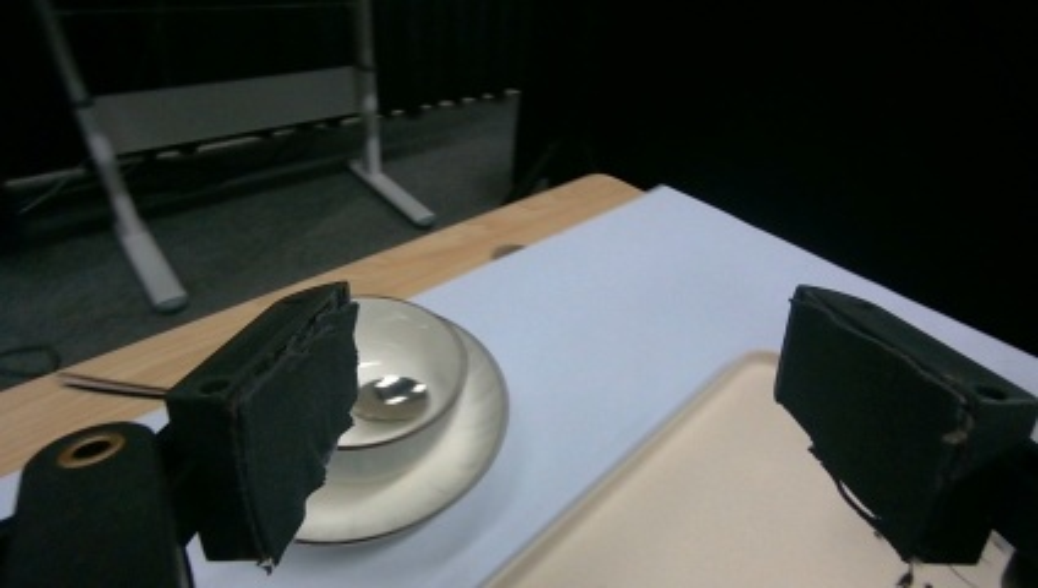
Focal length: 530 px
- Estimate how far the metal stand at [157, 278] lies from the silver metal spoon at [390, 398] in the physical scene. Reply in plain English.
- Straight-line distance, the silver metal spoon at [390, 398] to the metal stand at [157, 278]: 131.7 centimetres.
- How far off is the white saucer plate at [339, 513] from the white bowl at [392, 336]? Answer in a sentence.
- Between the white bowl at [392, 336] and the white saucer plate at [339, 513], the distance is 10.5 centimetres.
